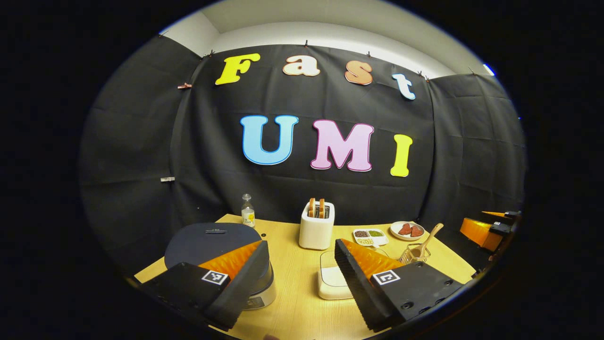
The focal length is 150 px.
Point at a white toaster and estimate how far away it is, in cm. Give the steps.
Location: (316, 226)
Opposite edges: (300, 223), (332, 227)
Span in pixels = √((332 - 300)² + (227 - 223)²) = 32 px
Actual span ≈ 11.4 cm
Depth = focal length × actual span / span in pixels = 150 × 11.4 / 32 = 53.4 cm
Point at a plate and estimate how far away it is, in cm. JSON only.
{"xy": [408, 230], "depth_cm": 56.6}
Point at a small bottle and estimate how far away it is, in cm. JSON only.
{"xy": [247, 212], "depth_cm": 64.4}
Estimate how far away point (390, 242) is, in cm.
52.6
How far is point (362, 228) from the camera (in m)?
0.695
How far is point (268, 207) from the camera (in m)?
0.801
